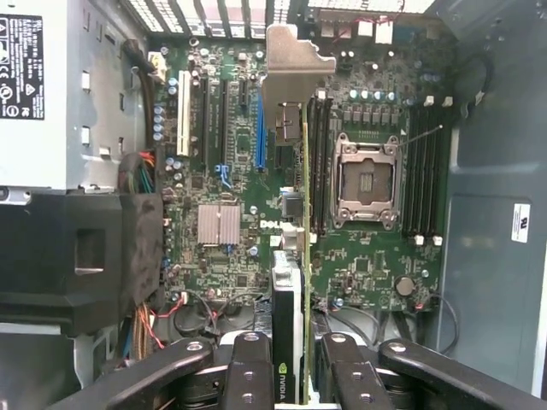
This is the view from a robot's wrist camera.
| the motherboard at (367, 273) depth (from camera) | 376 millimetres |
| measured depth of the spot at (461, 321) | 334 millimetres |
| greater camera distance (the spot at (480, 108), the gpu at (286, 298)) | the spot at (480, 108) |
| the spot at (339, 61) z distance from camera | 354 millimetres |
